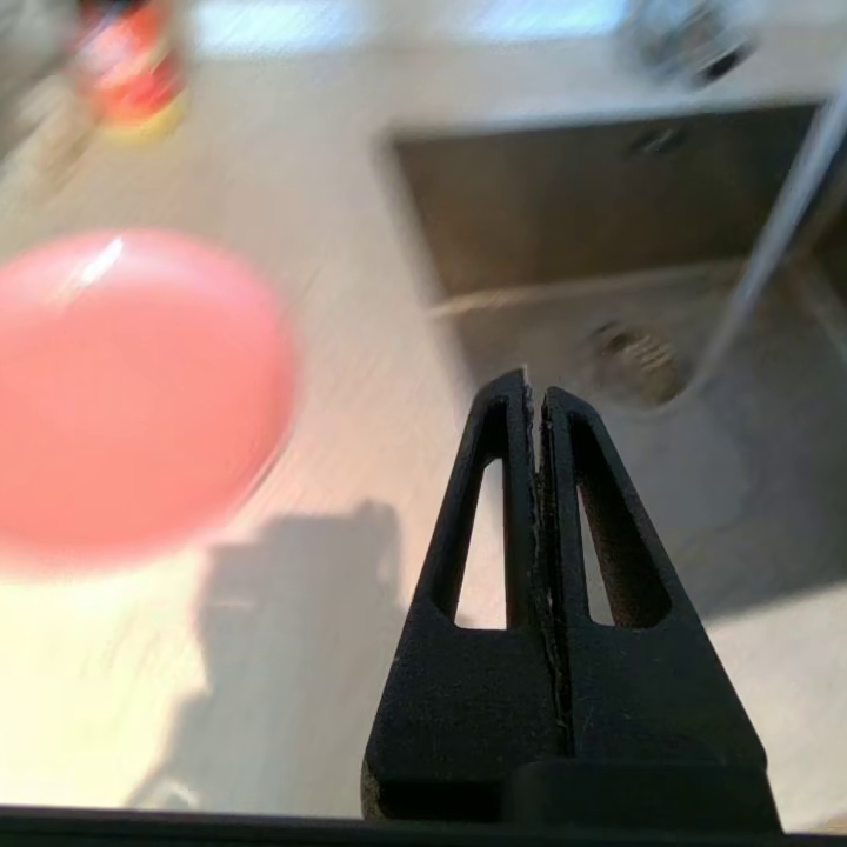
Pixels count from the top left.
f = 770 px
If you rescaled a life-size picture of the pink plate at pixel (82, 409) to the real size of the drain strainer, would it get smaller?
Yes.
Is the pink plate at pixel (82, 409) lost if only the left half of the frame is kept?
No.
Which would take more wrapping paper to cover completely, the drain strainer or the pink plate at pixel (82, 409)?
The pink plate.
Which way should I slide the picture under the crop box to centre the drain strainer, left or right?
Left.
